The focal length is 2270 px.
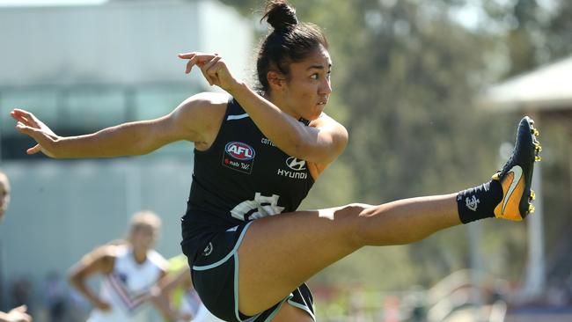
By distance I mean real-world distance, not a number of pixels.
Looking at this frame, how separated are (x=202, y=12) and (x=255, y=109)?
26976 millimetres

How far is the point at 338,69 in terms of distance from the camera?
75875 millimetres

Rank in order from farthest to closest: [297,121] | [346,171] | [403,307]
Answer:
[346,171]
[403,307]
[297,121]

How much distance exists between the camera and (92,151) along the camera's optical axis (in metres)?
11.1

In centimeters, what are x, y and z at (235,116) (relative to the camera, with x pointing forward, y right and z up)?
(1092, -24, 21)

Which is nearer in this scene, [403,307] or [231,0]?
[403,307]

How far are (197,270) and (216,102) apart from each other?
0.90 meters

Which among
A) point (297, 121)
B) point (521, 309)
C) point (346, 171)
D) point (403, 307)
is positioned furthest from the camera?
point (346, 171)

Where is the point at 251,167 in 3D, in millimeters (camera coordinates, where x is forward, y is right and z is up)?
(10977, -168, -32)

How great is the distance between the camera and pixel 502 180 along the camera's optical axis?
10305mm

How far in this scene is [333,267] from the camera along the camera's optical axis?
237ft

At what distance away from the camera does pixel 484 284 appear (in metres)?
47.4

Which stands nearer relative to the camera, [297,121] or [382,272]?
[297,121]

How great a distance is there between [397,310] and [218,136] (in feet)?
104

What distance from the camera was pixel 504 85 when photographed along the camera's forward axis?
4794cm

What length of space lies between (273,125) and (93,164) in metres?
28.5

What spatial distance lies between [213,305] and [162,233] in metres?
24.4

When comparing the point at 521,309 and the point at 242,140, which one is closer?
the point at 242,140

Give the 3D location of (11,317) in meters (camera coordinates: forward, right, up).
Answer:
(12.17, -1.47, -0.84)

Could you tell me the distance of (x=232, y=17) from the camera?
41.0 metres

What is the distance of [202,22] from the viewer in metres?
37.0

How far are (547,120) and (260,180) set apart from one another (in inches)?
1454

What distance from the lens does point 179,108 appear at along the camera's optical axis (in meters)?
10.9
